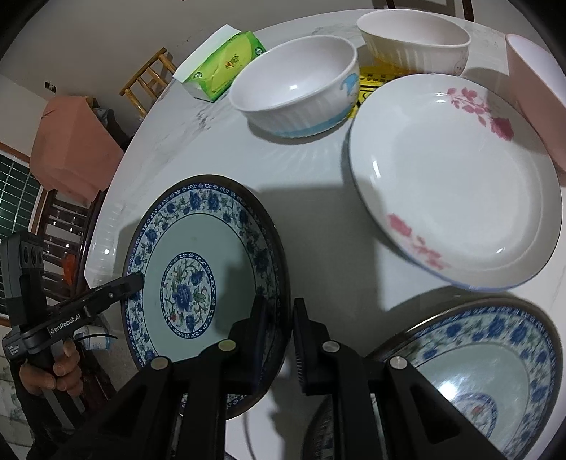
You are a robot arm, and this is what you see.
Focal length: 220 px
Question: Of point (x=96, y=285) and point (x=293, y=159), which is a longer way from the camera?
Answer: point (x=96, y=285)

Question: camera to point (x=446, y=170) distance pls
[centimeters] Leave out the unit.
Answer: 12.7

Question: Does the camera see point (x=314, y=410) from a shorter distance than point (x=258, y=329)?
Answer: No.

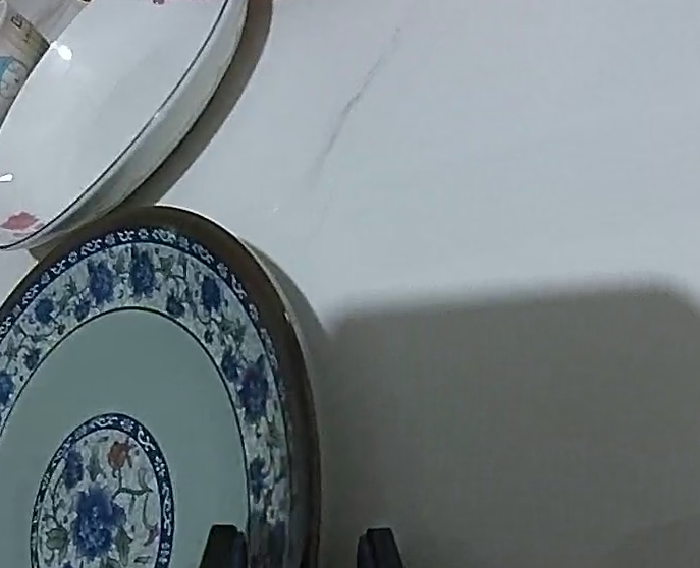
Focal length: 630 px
Question: Of point (x=219, y=208) and point (x=198, y=351), which is a longer way from the camera?
Answer: point (x=219, y=208)

Question: camera to point (x=449, y=295) distance pls
[centimeters] Leave out the unit.
Answer: 14.1

Question: Does the camera see point (x=674, y=327) from a shorter distance than point (x=192, y=192)?
Answer: Yes.

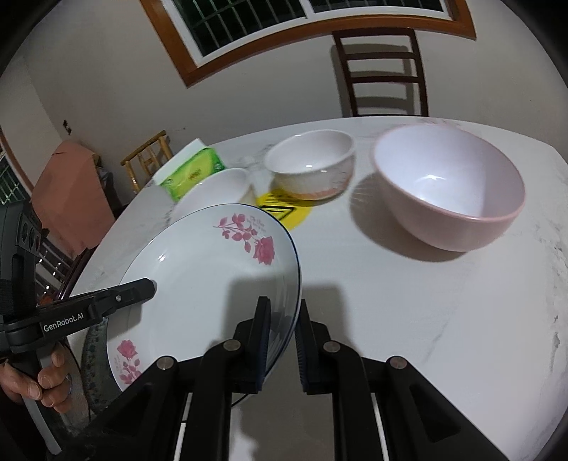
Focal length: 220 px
Question: Of point (x=336, y=304) and point (x=323, y=237), which is a longer way from the camera?
Answer: point (x=323, y=237)

Question: camera to the yellow sticker at (x=288, y=211) distance pls
[centimeters] Leave out the unit.
Answer: 28.1

Question: Does the camera see the pink bowl at (x=447, y=188) from a shorter distance than the dark chair at (x=383, y=71)?
Answer: Yes.

